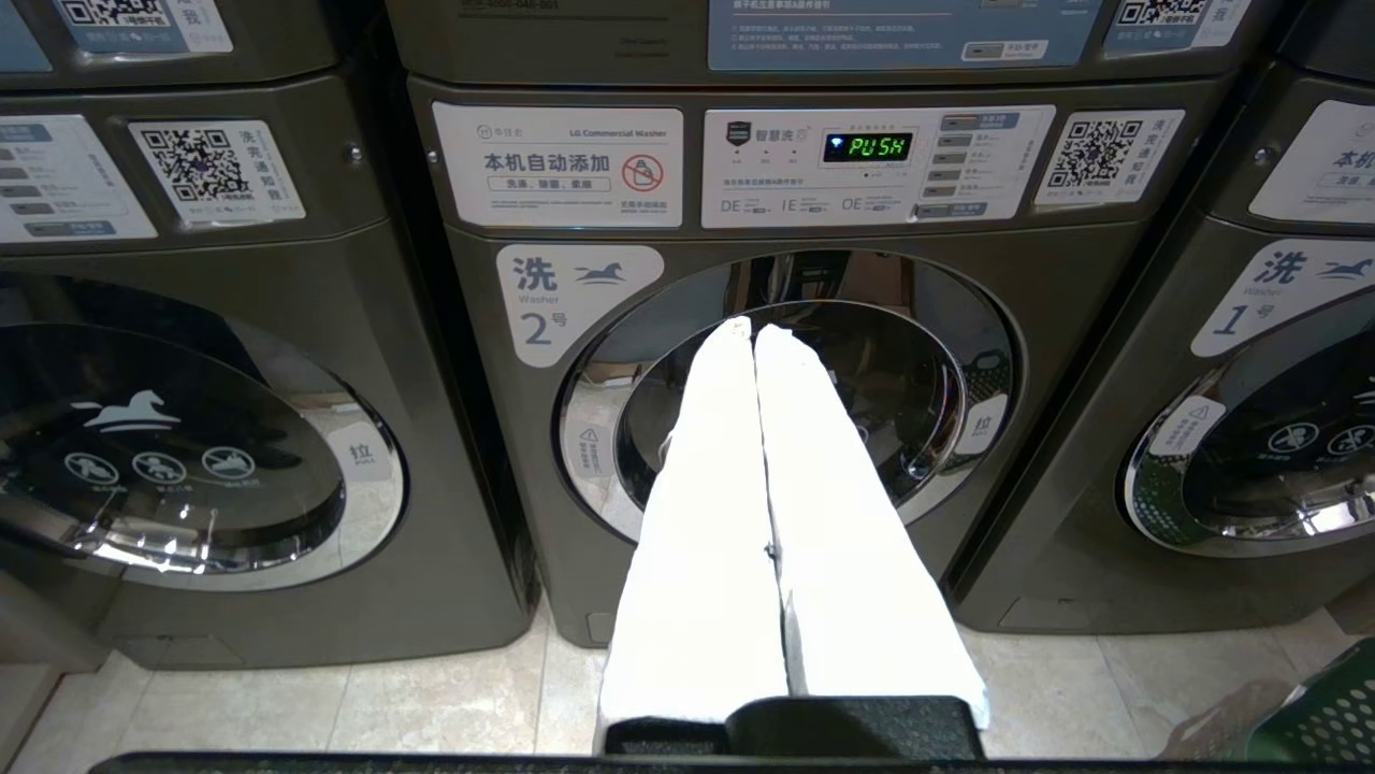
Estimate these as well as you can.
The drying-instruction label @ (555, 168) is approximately ten centimetres in width.
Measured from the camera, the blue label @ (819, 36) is forty-nine centimetres away.
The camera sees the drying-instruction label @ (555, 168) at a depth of fifty-six centimetres.
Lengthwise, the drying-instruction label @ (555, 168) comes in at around nineteen centimetres.
